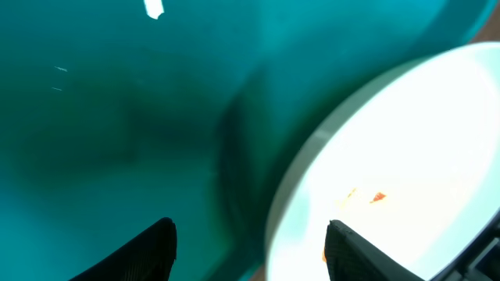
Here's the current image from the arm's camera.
sideways move needed to align with the white plate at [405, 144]? No need to be exact. Answer in a sentence.
=> With respect to the gripper tips, the lateral displacement of the white plate is 0.09 m to the right.
Along the approach vector, what's the offset from the TCP to the white plate? No need to be exact. Answer in a sentence.
=> The gripper's remaining advance to be level with the white plate is 0.06 m.
